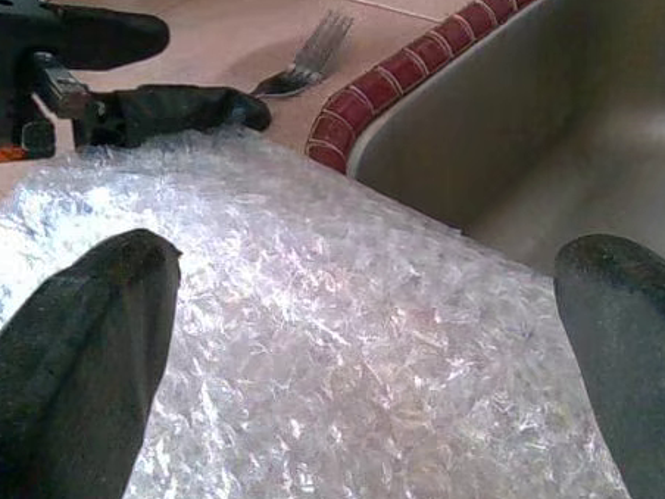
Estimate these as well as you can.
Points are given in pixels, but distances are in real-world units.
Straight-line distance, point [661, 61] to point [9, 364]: 0.439 meters.
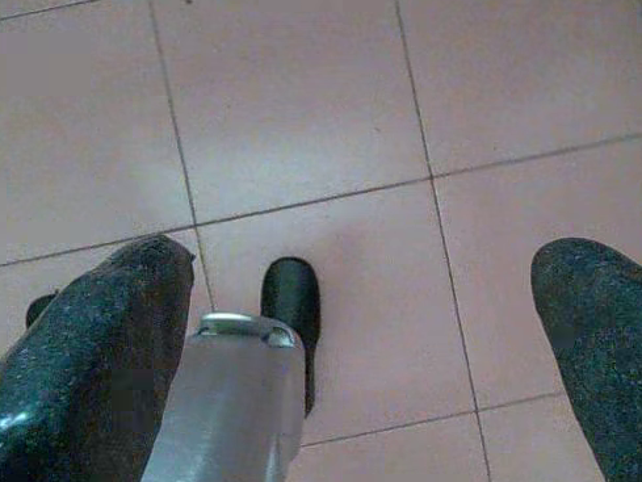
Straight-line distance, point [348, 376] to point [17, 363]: 0.625 meters.
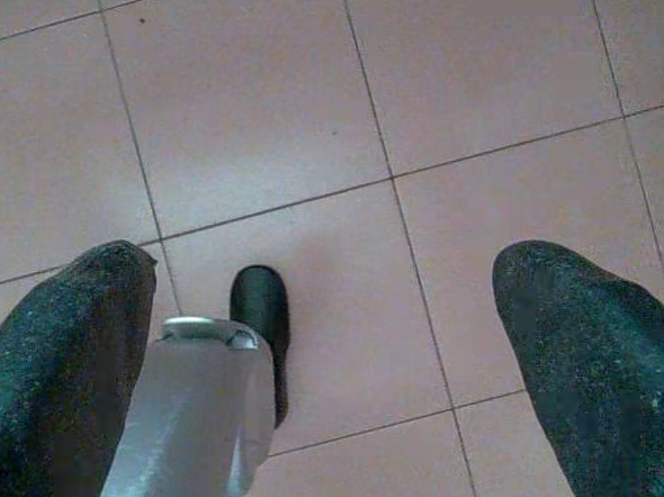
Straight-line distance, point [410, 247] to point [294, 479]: 0.326 meters.
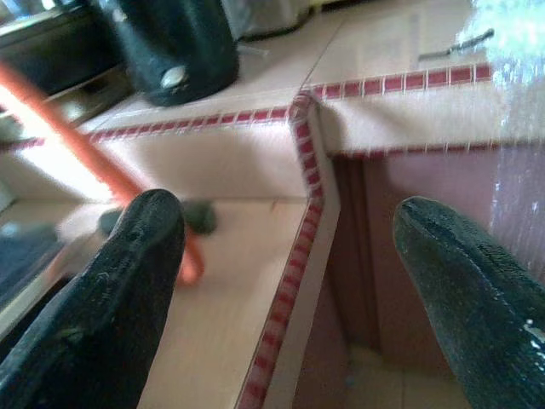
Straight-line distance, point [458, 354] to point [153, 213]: 0.077 meters.
